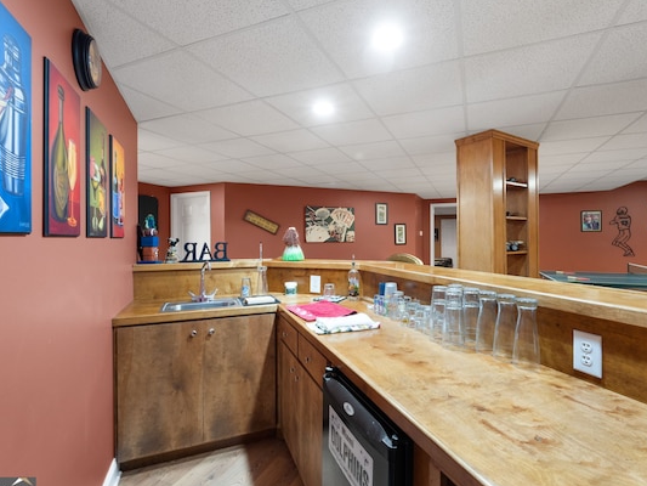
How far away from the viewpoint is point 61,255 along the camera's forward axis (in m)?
1.24

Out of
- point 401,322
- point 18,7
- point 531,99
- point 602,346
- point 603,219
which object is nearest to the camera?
point 602,346

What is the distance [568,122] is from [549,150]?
0.96 m

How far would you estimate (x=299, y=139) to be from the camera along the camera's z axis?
321cm

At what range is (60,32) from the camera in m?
1.27

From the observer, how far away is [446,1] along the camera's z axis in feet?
4.35

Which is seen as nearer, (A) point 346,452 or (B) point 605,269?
(A) point 346,452

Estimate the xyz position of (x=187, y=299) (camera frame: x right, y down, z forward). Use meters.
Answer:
(-1.01, 0.43, 2.46)

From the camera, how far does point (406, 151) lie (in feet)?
11.9

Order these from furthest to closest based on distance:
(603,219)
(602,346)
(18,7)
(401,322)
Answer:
(603,219) > (401,322) > (18,7) > (602,346)

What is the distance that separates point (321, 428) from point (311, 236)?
15.7ft

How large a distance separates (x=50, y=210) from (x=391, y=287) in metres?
1.55

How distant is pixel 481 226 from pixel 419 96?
1.47m

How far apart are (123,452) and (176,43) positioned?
227 cm

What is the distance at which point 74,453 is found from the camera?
1.31 metres

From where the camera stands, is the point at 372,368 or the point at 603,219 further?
the point at 603,219

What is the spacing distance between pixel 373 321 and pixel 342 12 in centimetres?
147

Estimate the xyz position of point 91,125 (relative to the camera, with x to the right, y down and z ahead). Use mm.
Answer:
(-1077, -550, 1566)

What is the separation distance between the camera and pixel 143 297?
2.44 m

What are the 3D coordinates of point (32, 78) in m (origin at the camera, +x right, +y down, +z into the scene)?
(-0.88, -0.50, 1.04)

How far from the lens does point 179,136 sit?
10.5ft

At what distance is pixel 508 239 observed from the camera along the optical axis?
3.42 m
